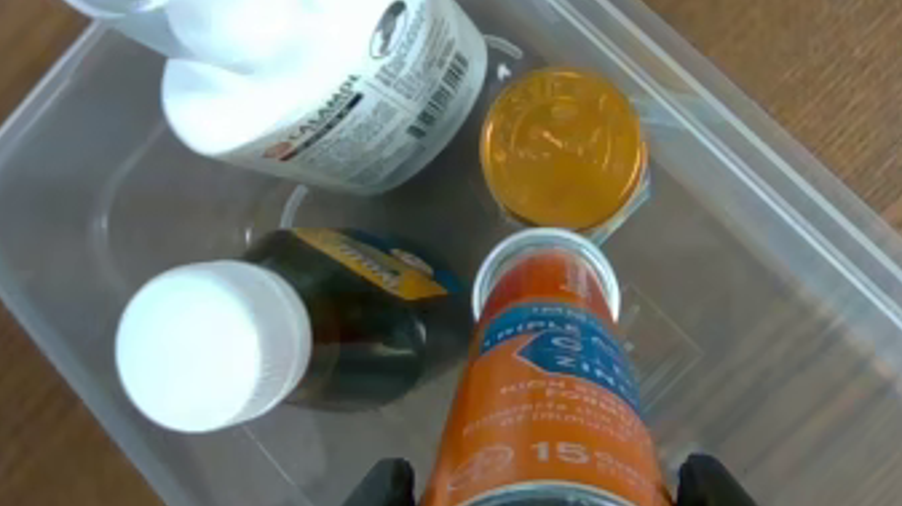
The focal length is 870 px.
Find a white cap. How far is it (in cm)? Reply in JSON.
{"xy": [212, 341], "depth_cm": 15.5}
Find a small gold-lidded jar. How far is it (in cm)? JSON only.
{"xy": [563, 129], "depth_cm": 20.8}
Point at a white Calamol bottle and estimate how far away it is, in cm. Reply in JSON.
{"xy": [306, 25], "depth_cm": 17.0}
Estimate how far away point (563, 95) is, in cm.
20.8
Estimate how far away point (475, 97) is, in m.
0.258
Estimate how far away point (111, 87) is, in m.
0.202
